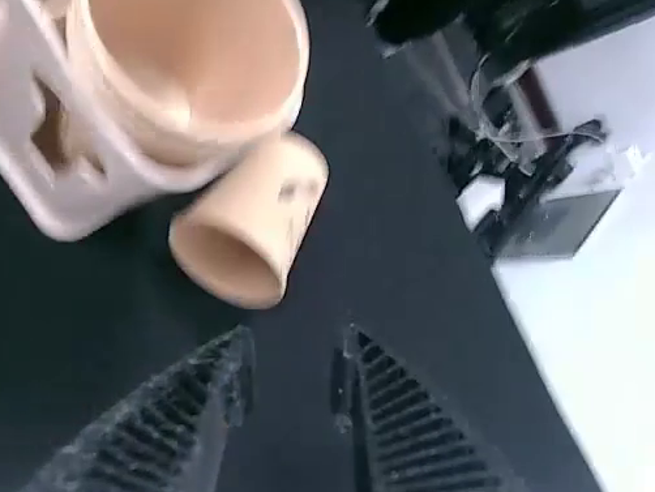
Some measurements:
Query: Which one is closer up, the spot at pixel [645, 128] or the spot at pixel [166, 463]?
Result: spot at pixel [166, 463]
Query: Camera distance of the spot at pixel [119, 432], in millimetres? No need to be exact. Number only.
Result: 96
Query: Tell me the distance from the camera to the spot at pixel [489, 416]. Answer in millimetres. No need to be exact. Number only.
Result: 496
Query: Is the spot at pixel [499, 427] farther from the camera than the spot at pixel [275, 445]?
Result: Yes
